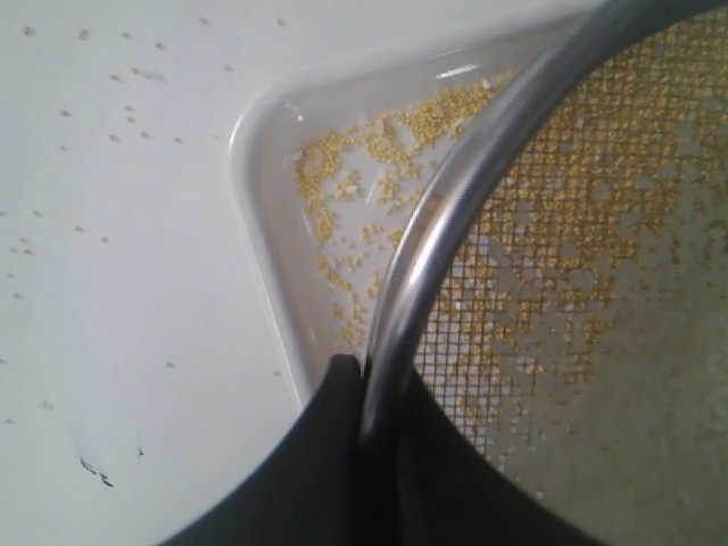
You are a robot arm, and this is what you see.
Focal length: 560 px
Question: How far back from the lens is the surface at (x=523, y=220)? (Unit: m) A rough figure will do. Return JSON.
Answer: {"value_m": 0.18}

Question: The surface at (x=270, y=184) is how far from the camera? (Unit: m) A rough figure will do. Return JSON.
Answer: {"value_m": 0.17}

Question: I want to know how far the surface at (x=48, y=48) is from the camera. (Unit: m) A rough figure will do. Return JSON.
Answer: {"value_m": 0.17}

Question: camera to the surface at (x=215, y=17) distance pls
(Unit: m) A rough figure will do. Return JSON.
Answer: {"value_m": 0.17}

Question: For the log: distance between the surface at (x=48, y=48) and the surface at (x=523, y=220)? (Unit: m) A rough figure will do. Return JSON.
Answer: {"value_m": 0.15}

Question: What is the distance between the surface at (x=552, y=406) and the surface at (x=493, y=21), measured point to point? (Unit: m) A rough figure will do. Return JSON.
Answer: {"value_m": 0.13}

